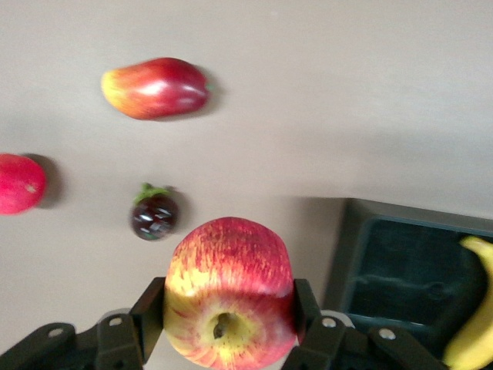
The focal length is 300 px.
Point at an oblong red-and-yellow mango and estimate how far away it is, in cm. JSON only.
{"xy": [154, 87], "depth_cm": 31.2}
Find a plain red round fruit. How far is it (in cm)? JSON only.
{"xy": [19, 183], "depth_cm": 35.1}
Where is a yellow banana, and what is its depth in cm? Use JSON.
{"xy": [474, 327], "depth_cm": 39.7}
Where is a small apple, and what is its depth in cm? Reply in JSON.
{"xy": [229, 293], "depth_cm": 13.2}
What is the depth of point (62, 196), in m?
0.409
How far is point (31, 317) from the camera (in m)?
0.459
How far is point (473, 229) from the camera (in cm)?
28.8
